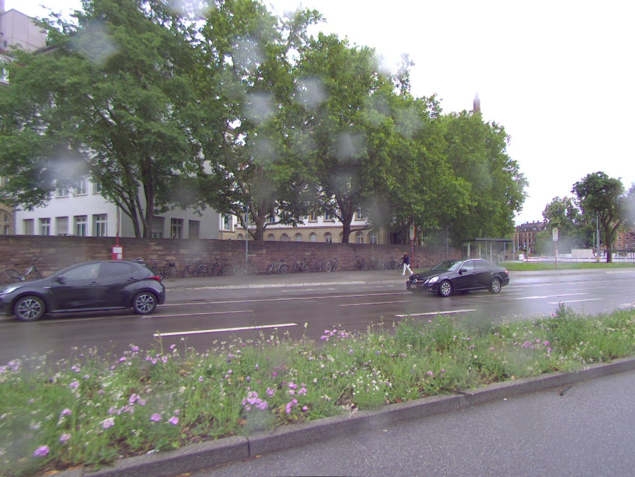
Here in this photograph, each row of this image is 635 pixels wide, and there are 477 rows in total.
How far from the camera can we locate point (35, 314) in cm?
959

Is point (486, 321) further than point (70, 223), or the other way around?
point (70, 223)

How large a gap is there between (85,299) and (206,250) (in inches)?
551

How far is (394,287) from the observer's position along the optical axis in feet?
64.3

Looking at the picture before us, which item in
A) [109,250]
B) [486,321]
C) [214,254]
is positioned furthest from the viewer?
[214,254]

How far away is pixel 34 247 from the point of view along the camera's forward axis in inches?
742

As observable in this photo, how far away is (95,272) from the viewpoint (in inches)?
407

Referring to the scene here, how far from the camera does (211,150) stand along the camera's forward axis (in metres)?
20.8

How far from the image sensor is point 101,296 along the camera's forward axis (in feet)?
33.5

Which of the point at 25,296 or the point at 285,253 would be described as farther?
the point at 285,253

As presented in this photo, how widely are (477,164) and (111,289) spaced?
32.4m

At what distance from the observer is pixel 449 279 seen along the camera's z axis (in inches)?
615

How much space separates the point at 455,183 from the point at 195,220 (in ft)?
73.3

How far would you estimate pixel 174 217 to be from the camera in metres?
33.1

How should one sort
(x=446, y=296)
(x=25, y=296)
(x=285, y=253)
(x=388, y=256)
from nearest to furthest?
(x=25, y=296) → (x=446, y=296) → (x=285, y=253) → (x=388, y=256)

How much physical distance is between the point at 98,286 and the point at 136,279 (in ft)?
3.06

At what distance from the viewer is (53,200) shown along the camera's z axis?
104 feet

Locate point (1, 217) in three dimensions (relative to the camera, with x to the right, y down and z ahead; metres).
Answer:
(-26.99, -1.72, 33.62)

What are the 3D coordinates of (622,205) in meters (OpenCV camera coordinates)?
(35.75, -3.69, 45.58)

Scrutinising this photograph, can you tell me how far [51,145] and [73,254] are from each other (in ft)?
17.8

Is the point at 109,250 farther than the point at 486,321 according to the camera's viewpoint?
Yes

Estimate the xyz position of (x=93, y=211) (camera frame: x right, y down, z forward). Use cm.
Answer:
(-1670, -195, 2935)

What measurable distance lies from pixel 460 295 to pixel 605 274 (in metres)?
21.9
